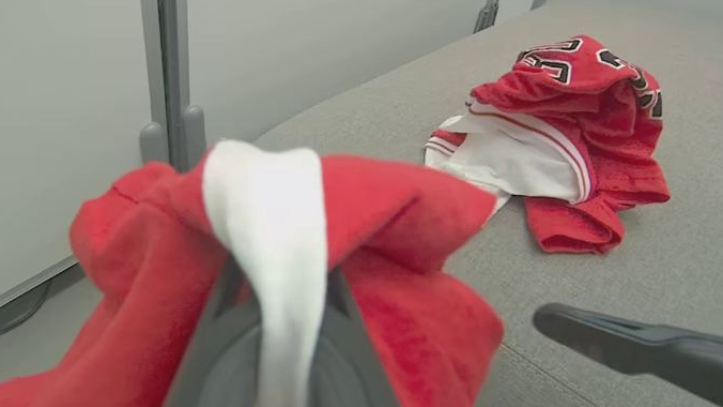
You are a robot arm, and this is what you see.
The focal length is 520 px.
- Could you tell me whether the cloth seen at (553, 137) would fit into a gap 0.11 metres wide?
- No.
